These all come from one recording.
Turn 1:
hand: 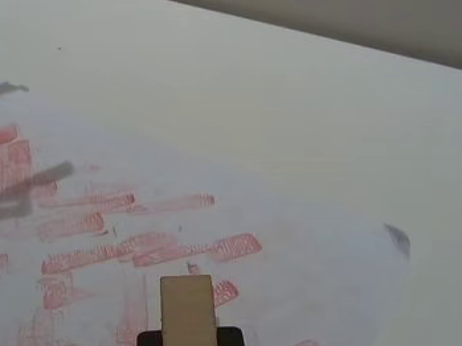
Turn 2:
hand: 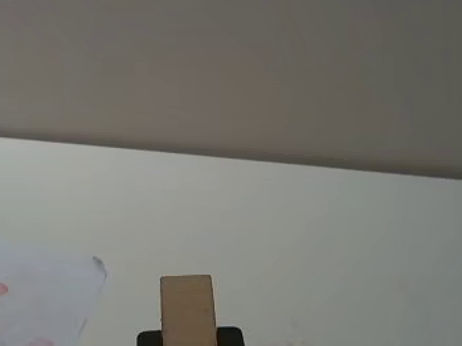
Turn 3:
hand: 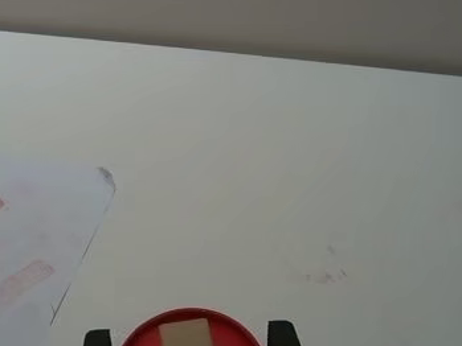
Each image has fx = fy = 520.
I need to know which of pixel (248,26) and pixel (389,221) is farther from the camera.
My answer is pixel (248,26).
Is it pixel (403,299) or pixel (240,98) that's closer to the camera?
It's pixel (403,299).
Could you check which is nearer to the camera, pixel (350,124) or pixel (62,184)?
It looks like pixel (62,184) is nearer.
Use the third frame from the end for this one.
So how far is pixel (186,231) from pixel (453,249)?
Roughly 4.7 inches.
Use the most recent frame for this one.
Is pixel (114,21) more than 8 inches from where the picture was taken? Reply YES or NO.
YES
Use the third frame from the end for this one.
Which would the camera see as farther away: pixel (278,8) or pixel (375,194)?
Pixel (278,8), by depth.
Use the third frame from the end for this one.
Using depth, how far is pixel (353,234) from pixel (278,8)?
Around 7.6 inches, point to point.
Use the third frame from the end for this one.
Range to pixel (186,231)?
Its depth is about 9.4 inches.
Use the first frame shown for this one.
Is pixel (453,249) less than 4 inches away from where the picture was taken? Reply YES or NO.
NO
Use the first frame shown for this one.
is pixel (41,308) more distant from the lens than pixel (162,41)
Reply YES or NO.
NO
